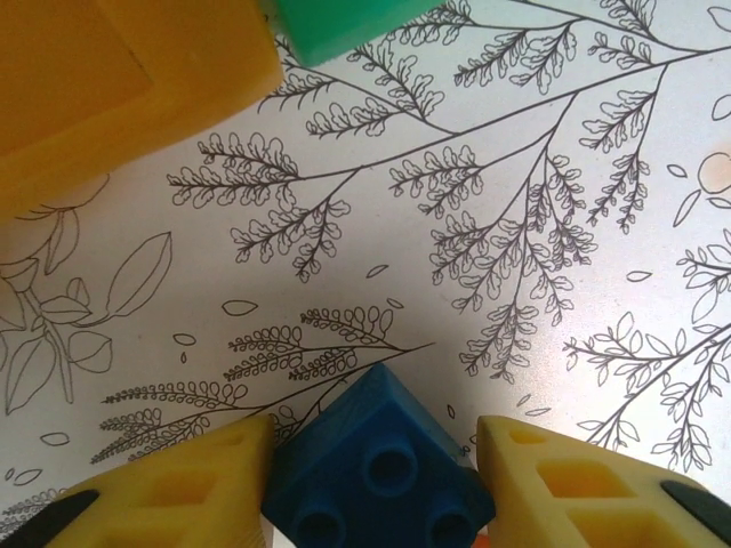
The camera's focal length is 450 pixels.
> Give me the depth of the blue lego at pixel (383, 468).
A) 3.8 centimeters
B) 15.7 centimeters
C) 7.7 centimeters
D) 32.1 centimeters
C
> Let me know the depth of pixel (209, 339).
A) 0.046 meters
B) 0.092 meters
B
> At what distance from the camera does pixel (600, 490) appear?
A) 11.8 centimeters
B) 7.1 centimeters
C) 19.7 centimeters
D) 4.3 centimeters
B
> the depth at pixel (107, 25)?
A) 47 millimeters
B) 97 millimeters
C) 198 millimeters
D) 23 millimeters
A
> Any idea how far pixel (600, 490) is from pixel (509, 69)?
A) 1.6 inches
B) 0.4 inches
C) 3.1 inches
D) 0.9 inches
C
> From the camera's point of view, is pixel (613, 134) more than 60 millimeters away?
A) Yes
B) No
A
